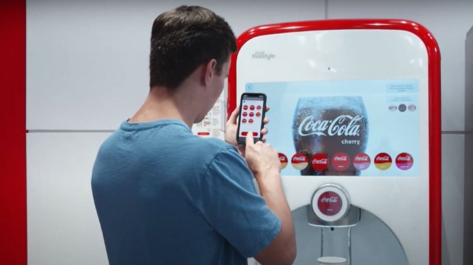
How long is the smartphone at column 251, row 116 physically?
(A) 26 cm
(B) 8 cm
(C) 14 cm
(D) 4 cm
C
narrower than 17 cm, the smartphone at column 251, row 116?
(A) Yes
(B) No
A
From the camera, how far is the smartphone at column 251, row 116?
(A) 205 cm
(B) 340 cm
A
